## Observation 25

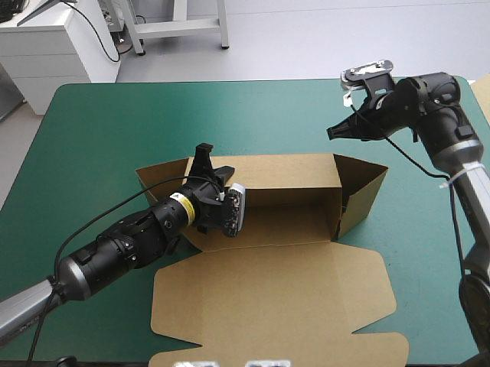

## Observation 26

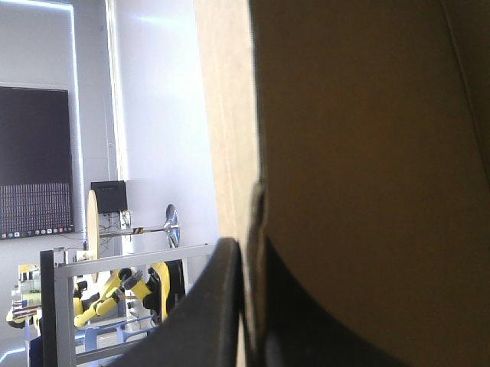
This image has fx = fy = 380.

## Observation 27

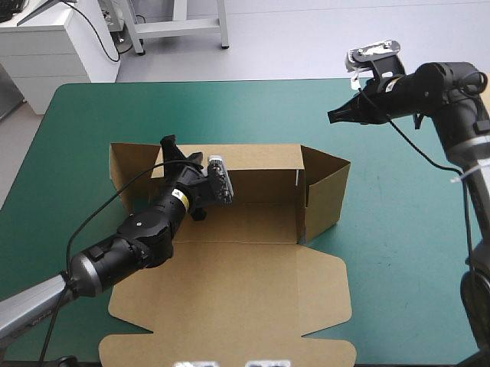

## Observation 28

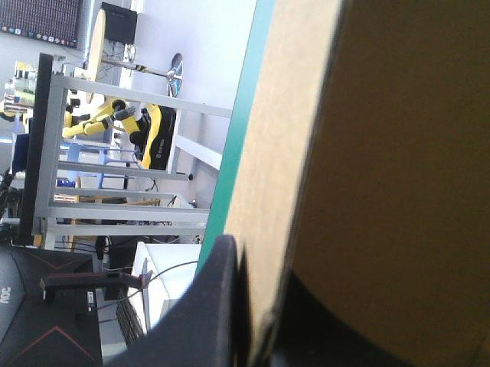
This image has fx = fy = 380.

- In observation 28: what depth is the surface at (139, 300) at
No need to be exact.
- approx. 1.9 m
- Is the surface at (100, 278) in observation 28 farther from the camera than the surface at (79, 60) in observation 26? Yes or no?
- no
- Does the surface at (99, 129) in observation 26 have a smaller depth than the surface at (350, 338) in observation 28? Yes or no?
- no
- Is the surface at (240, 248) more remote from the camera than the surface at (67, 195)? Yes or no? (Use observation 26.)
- no
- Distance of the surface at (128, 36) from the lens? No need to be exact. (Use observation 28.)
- approx. 4.4 m
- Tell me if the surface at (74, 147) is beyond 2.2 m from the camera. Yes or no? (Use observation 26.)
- yes
